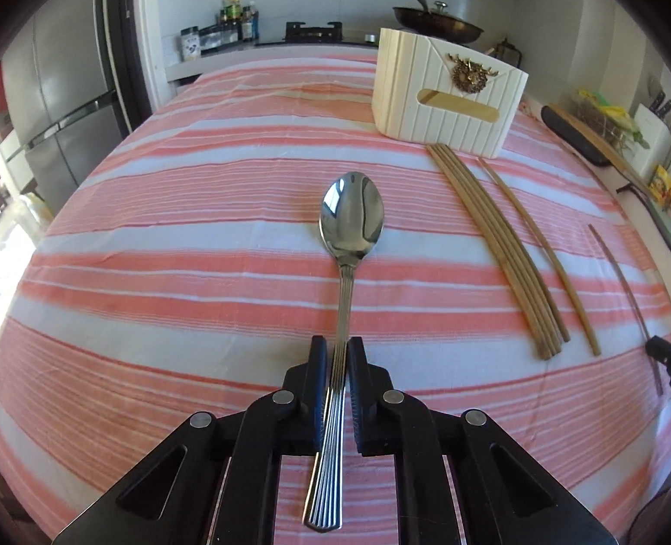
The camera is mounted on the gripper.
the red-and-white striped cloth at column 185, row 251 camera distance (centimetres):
15.5
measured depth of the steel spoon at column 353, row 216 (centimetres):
16.2
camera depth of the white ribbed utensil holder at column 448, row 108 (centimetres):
22.1
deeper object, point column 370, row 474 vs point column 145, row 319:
point column 145, row 319
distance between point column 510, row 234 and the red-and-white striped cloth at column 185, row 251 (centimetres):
23.7
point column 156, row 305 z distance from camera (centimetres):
13.1
